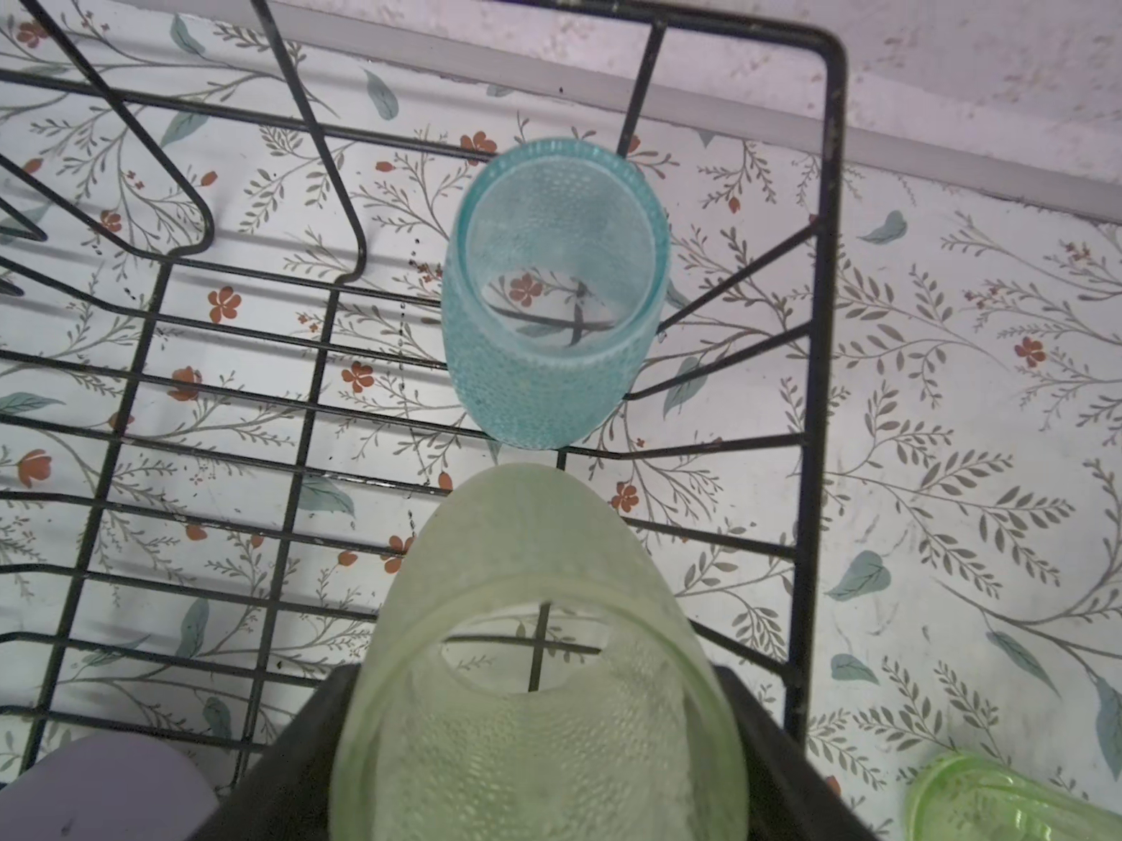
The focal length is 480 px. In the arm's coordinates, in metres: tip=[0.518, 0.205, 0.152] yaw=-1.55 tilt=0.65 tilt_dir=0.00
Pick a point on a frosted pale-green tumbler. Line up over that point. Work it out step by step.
Frosted pale-green tumbler: pixel (982, 816)
Where the gripper would land: (524, 592)
Error right in the image ≈ 0.203 m
Error up in the image ≈ -0.092 m
Image right, in the arm's axes = (cos(yaw), sin(yaw)) = (cos(-1.55), sin(-1.55)) = (0.021, -1.000)
Image up, in the arm's axes = (-sin(yaw), cos(yaw)) = (1.000, 0.021)
Move = error right * image right + error up * image up = 0.203 * (0.021, -1.000) + (-0.092) * (1.000, 0.021) = (-0.088, -0.205) m
New position = tip + move = (0.518, 0.205) + (-0.088, -0.205) = (0.430, 0.000) m
Distance to move = sqrt((-0.088)^2 + (-0.205)^2) = 0.223 m
Lined up before the move (within 0.02 m)? 0.223 >= 0.02, so no
